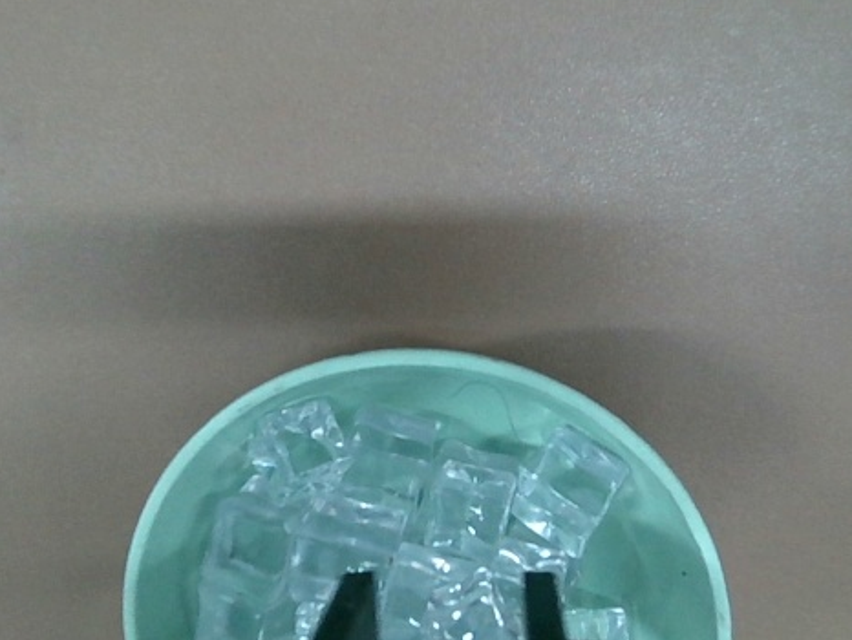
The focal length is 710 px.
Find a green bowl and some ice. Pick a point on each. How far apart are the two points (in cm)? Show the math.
Green bowl: pixel (649, 560), depth ≈ 17.9 cm
Ice: pixel (565, 496), depth ≈ 18.0 cm
Offset in the image plane ≈ 2.7 cm
Depth offset = 18.0 - 17.9 = 0.1 cm
Total distance = sqrt(offset in the image plane^2 + depth offset^2) = sqrt(2.7^2 + 0.1^2) = 2.7 cm
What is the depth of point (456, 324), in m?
0.194
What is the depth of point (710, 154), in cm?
18.2
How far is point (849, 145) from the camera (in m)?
0.180
